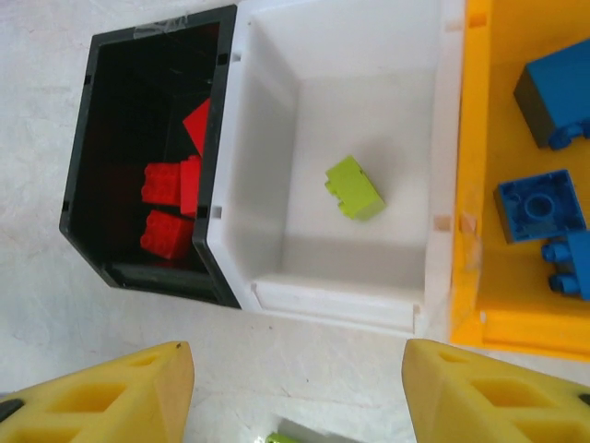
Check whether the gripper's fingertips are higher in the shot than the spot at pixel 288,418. Yes.
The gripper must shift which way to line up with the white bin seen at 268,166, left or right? Left.
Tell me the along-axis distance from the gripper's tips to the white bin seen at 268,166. 149 mm.
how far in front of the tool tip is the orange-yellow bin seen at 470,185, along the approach 70 mm.
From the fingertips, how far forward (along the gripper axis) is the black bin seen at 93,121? 183 mm.
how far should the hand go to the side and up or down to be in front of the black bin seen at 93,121 Left: 137 mm, up: 26 mm.
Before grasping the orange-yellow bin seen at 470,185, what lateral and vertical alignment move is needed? Right: 71 mm, up: 22 mm.
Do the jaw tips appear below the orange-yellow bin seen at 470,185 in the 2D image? Yes.
